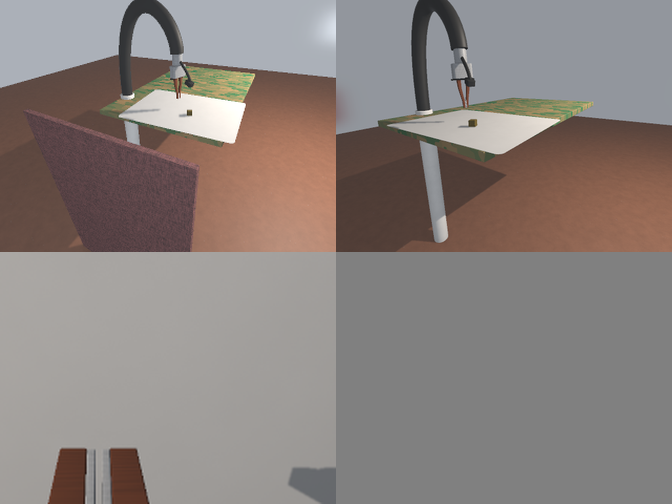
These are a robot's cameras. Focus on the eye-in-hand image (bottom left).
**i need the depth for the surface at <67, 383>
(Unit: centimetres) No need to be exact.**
17 cm

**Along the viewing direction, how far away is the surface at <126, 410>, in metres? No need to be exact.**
0.18 m

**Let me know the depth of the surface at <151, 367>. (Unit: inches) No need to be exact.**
7 in

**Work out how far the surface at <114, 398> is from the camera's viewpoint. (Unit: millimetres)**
180 mm

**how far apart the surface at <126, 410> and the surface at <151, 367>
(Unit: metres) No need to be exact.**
0.02 m

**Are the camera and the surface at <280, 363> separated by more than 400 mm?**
no

